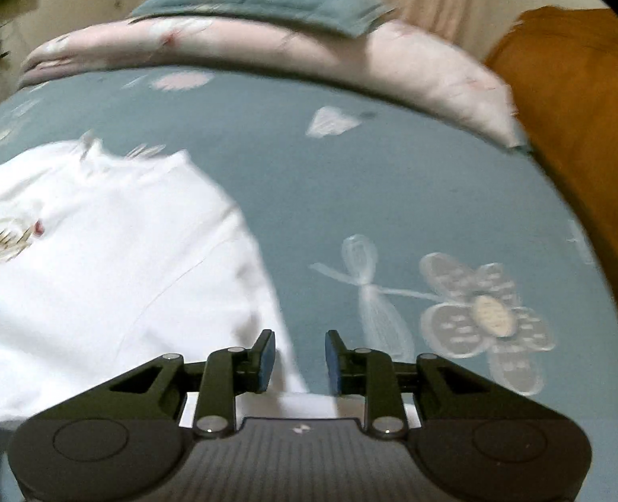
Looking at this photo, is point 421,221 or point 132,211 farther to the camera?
point 421,221

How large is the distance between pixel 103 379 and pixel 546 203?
0.673 meters

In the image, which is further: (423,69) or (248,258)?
(423,69)

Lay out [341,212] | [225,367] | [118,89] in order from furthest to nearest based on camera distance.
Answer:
[118,89]
[341,212]
[225,367]

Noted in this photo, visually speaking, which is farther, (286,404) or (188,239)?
(188,239)

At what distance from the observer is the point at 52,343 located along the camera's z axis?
0.468 feet

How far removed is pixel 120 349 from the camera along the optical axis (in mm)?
152

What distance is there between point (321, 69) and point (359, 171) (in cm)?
38.7

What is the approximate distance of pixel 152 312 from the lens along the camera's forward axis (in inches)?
6.85

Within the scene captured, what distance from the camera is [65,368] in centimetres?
13.4

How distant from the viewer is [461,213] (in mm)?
332

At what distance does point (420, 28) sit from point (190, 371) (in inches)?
88.35

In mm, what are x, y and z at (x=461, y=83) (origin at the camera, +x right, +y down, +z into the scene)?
(360, -401, 558)

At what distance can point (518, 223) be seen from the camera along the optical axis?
35.1 centimetres

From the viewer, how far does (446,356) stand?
0.195 meters

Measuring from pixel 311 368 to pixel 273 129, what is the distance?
33.5 centimetres

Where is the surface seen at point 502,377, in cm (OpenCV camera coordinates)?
(15.4, 9.7, 18.4)

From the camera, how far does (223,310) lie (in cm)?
18.6

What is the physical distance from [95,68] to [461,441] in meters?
1.193

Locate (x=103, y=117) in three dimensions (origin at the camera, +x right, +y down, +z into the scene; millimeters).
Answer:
(-361, -246, 399)

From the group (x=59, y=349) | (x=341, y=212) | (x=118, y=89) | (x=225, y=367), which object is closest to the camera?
(x=225, y=367)

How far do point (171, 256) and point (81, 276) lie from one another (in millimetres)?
80

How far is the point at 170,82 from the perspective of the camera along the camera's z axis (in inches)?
21.23
